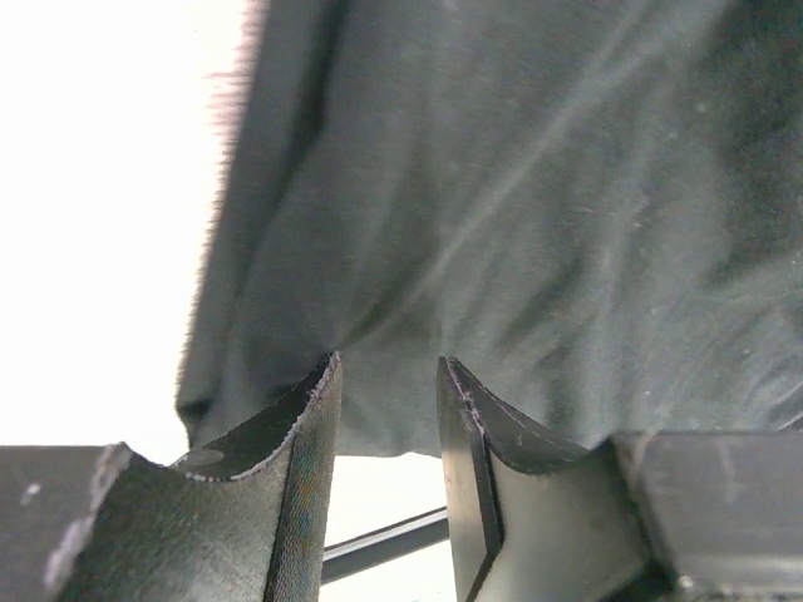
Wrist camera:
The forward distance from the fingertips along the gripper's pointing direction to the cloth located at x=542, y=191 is 1.0 inches.
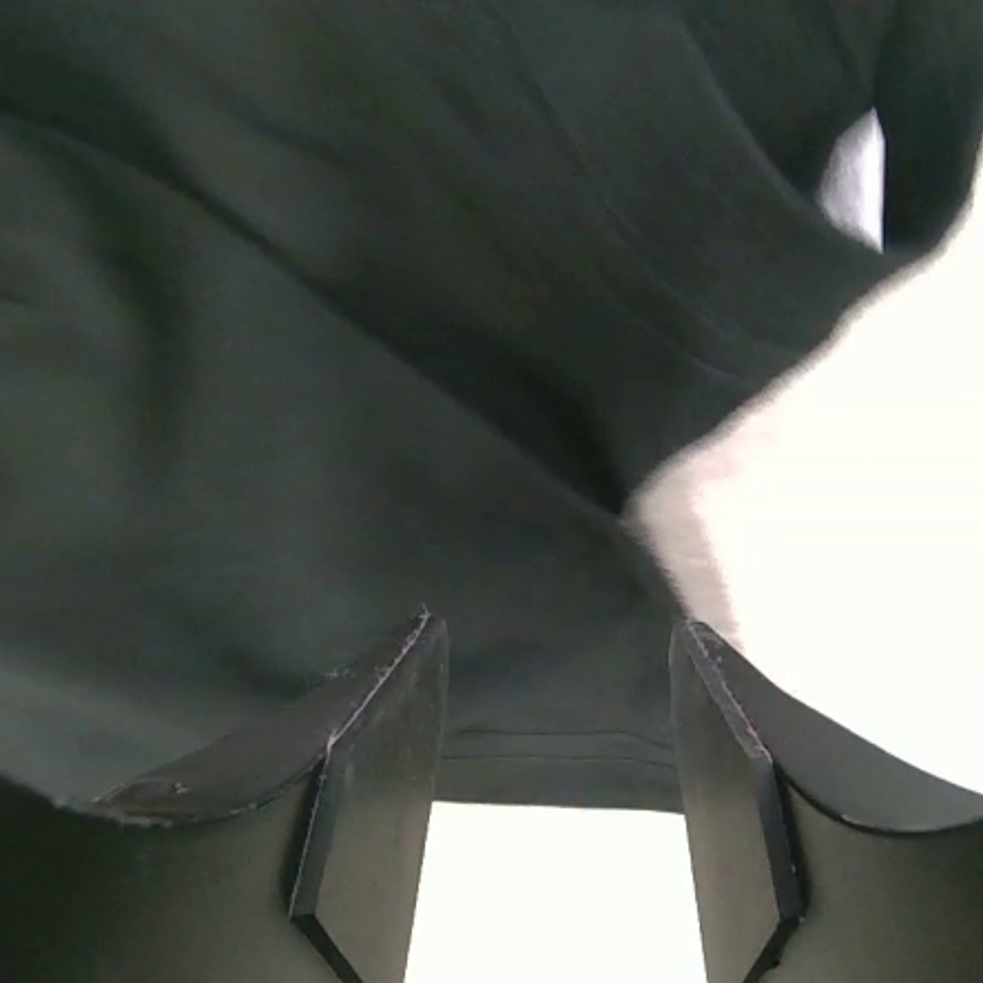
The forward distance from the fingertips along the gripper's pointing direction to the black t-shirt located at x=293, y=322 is 2.0 inches.
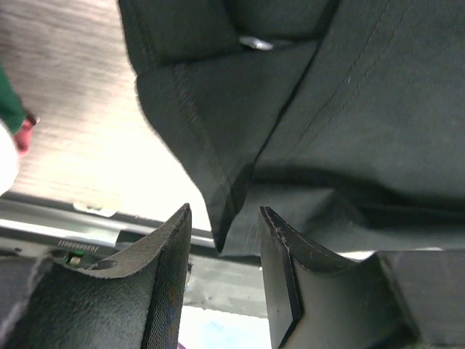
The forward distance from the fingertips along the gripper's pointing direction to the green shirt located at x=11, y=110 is 0.7 inches.
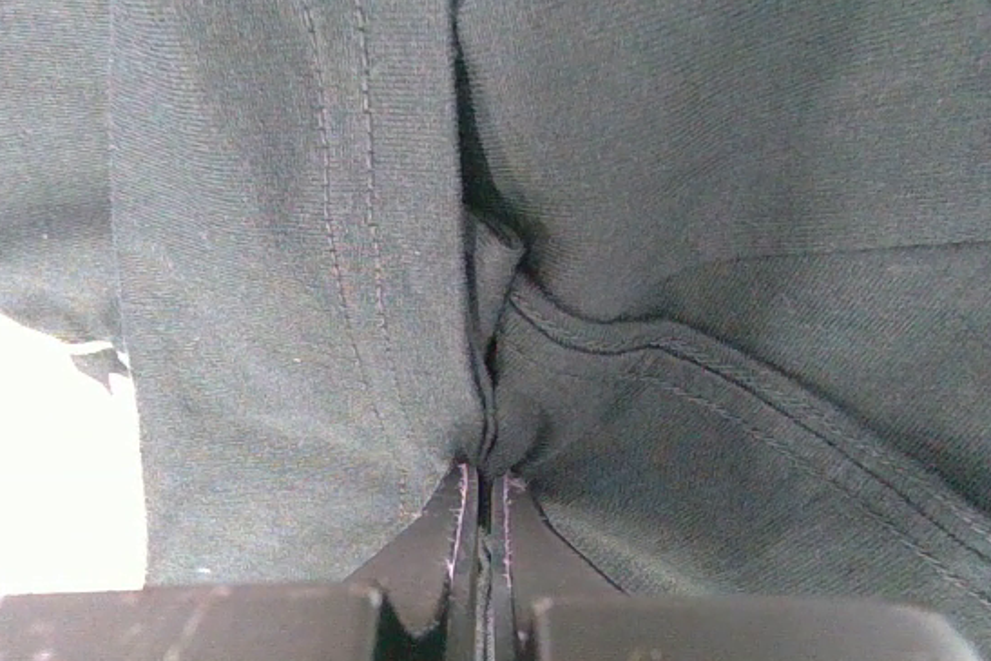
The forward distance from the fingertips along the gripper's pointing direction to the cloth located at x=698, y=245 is 0.3 inches.
